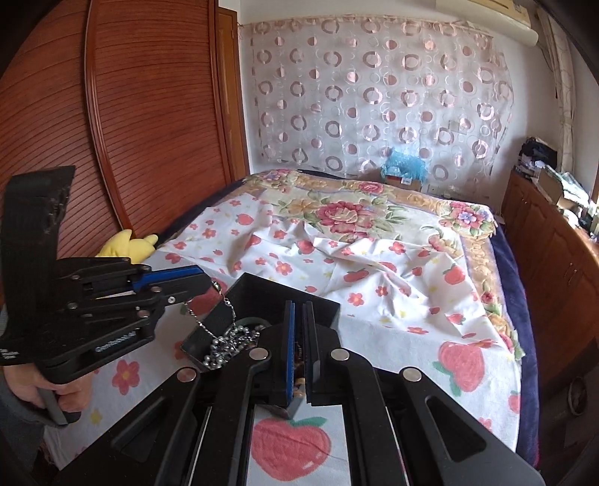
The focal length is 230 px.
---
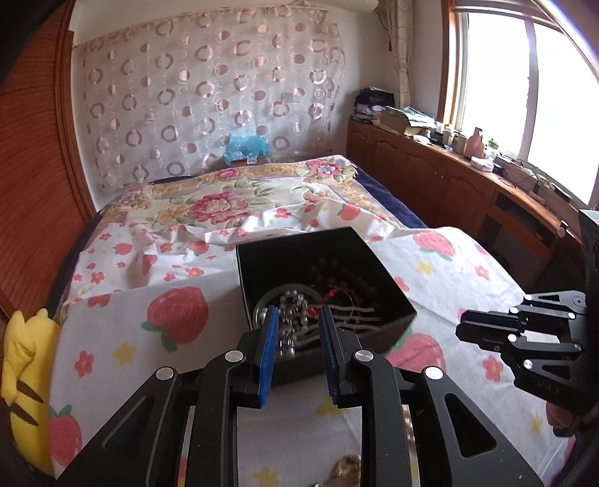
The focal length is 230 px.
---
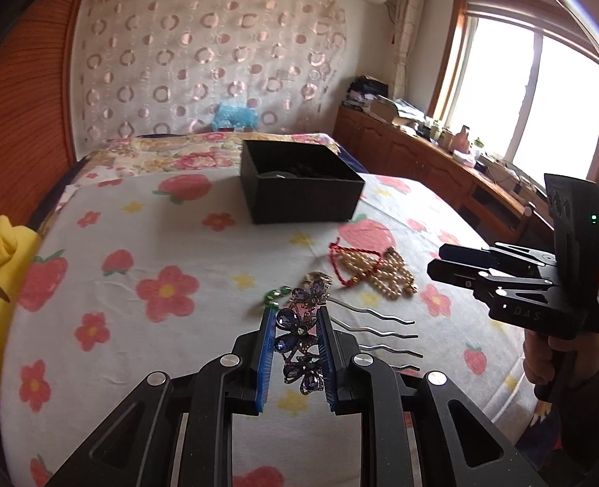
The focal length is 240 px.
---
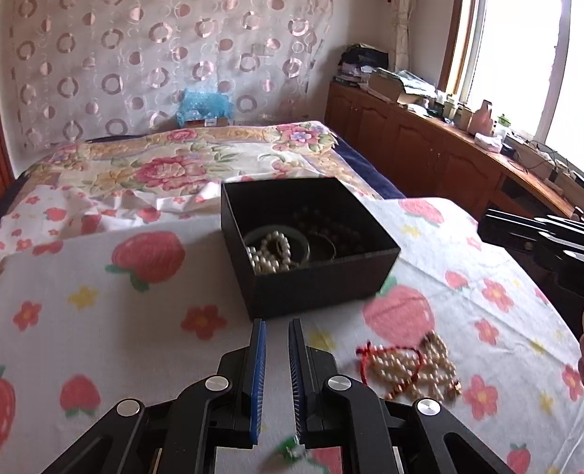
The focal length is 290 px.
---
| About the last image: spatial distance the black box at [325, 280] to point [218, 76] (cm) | 199 |
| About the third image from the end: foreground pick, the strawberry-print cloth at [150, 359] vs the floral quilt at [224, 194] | strawberry-print cloth |
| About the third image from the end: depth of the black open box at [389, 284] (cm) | 19 |
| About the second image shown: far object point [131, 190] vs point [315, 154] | point [315, 154] |
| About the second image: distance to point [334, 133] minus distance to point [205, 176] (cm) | 77 |
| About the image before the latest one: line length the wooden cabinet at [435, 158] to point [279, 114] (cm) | 136 |
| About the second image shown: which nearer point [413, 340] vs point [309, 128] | point [413, 340] |
